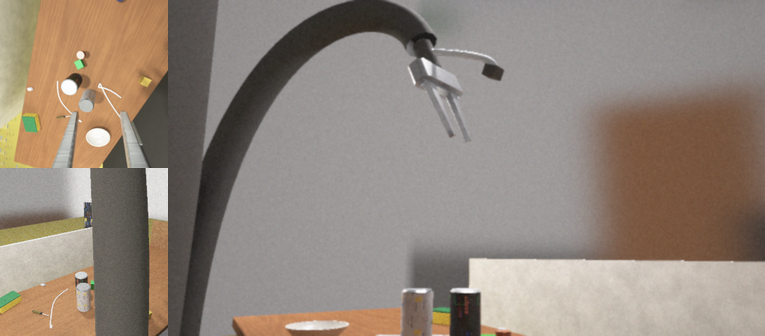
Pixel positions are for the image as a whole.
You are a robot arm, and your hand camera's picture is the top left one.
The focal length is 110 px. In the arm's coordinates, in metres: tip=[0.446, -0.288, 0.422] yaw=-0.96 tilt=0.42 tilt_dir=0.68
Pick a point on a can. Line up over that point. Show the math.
Can: at (71, 84)
Where the gripper would land: (101, 64)
Offset right in the picture ≈ -0.116 m
Offset up in the picture ≈ -0.057 m
Picture right, in the arm's axes = (cos(yaw), sin(yaw)) = (cos(-0.96), sin(-0.96)) = (0.574, -0.819)
Picture up, in the arm's axes = (-sin(yaw), cos(yaw)) = (0.819, 0.574)
Move = offset right × picture right + offset up × picture up = -0.116 × (0.574, -0.819) + (-0.057) × (0.819, 0.574) = (-0.113, 0.062) m
Goal = tip + move = (0.446, -0.288) + (-0.113, 0.062) = (0.333, -0.226) m
Length of the move = √((-0.113)² + 0.062²) = 0.129 m
Lined up to begin with (within 0.02 m)? 0.129 ≥ 0.02, so no
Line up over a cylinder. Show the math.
Cylinder: at (81, 54)
Where the gripper would land: (101, 64)
Offset right in the picture ≈ -0.082 m
Offset up in the picture ≈ 0.044 m
Picture right, in the arm's axes = (cos(yaw), sin(yaw)) = (cos(-0.96), sin(-0.96)) = (0.574, -0.819)
Picture up, in the arm's axes = (-sin(yaw), cos(yaw)) = (0.819, 0.574)
Move = offset right × picture right + offset up × picture up = -0.082 × (0.574, -0.819) + 0.044 × (0.819, 0.574) = (-0.011, 0.092) m
Goal = tip + move = (0.446, -0.288) + (-0.011, 0.092) = (0.435, -0.196) m
Length of the move = √((-0.011)² + 0.092²) = 0.093 m
Lined up to begin with (within 0.02 m)? 0.093 ≥ 0.02, so no
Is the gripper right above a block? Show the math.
Block: at (79, 63)
Where the gripper would land: (101, 64)
Offset right in the picture ≈ -0.094 m
Offset up in the picture ≈ 0.007 m
Picture right, in the arm's axes = (cos(yaw), sin(yaw)) = (cos(-0.96), sin(-0.96)) = (0.574, -0.819)
Picture up, in the arm's axes = (-sin(yaw), cos(yaw)) = (0.819, 0.574)
Move = offset right × picture right + offset up × picture up = -0.094 × (0.574, -0.819) + 0.007 × (0.819, 0.574) = (-0.048, 0.081) m
Goal = tip + move = (0.446, -0.288) + (-0.048, 0.081) = (0.398, -0.207) m
Length of the move = √((-0.048)² + 0.081²) = 0.094 m
Lined up (within 0.02 m)? 0.094 ≥ 0.02, so no
